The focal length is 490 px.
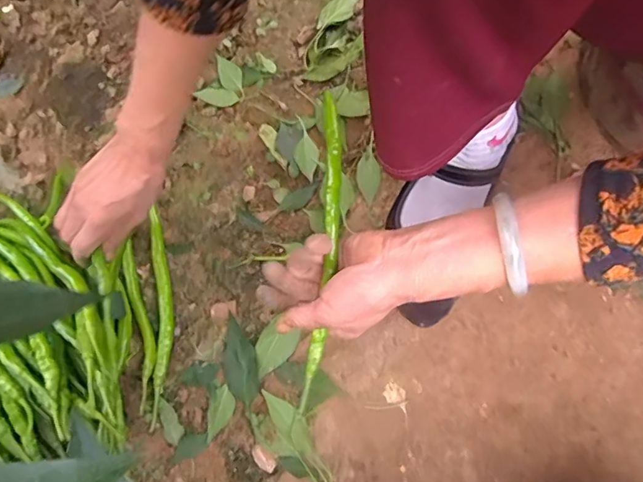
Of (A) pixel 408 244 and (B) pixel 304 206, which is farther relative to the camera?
(B) pixel 304 206

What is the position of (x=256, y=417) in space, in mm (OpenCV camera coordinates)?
(-69, 189, 522)

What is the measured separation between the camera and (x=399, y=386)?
18.79 inches

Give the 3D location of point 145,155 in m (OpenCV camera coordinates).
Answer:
(-0.163, -0.079, 0.458)

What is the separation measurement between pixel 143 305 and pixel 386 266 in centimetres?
34.9

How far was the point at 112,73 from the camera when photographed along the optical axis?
67.4cm

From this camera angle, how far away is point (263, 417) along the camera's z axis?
1.708ft

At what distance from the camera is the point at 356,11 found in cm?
62.4

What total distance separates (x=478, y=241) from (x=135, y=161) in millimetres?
314

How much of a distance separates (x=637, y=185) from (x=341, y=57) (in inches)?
16.21

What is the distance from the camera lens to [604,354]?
1.586ft

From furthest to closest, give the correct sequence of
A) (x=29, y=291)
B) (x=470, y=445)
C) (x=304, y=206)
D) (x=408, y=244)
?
1. (x=304, y=206)
2. (x=470, y=445)
3. (x=408, y=244)
4. (x=29, y=291)

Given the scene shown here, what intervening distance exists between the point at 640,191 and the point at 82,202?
1.480 feet

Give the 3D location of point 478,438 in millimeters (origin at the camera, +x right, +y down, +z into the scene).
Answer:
(148, 186, 459)

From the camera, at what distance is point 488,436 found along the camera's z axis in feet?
1.511

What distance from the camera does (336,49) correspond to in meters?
0.625

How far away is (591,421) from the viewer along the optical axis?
1.540ft

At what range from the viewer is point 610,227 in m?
0.293

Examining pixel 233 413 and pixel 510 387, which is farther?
pixel 233 413

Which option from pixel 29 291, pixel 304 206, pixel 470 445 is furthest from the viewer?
pixel 304 206

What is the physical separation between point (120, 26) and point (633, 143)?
0.661 meters

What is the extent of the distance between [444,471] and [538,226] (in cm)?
26.0

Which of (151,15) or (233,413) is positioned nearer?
(151,15)
